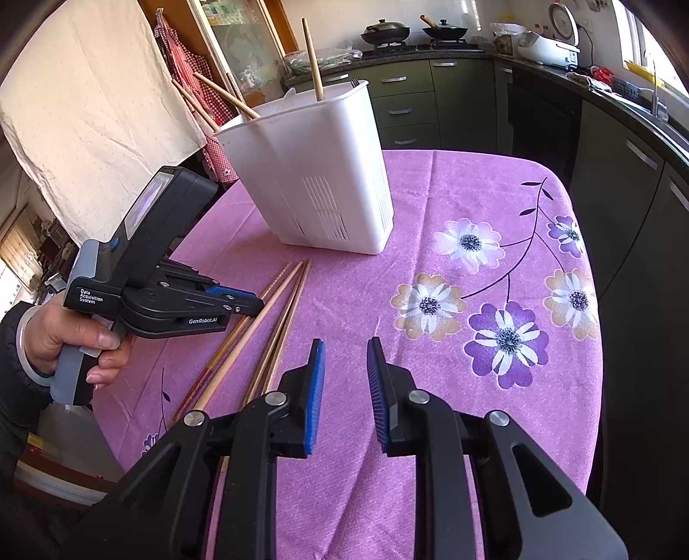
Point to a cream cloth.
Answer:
(86, 108)

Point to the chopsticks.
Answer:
[262, 316]

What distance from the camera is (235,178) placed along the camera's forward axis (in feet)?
3.665

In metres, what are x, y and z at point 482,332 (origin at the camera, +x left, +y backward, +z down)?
(-0.108, -0.182, 0.037)

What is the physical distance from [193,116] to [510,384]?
4.387 ft

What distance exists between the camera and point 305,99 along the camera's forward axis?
0.649 feet

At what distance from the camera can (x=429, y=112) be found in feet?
4.346

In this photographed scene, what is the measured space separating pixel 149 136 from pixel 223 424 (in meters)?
1.274

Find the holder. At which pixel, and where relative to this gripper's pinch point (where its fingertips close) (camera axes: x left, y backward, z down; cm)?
[327, 181], offset (1.2, -7.1, -11.8)

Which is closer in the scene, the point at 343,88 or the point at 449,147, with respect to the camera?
the point at 343,88

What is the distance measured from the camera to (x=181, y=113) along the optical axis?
2.780ft

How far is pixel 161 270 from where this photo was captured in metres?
0.169

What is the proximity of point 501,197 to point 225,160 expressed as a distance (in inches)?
46.07

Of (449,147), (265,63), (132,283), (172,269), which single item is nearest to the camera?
(132,283)

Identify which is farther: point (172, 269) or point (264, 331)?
point (264, 331)

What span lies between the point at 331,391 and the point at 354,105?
8.11 inches

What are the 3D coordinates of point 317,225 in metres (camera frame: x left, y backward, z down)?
(0.024, -0.255, -0.057)

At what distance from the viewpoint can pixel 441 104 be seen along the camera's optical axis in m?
1.256

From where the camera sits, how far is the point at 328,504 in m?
0.135

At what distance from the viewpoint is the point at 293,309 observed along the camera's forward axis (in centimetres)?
24.5
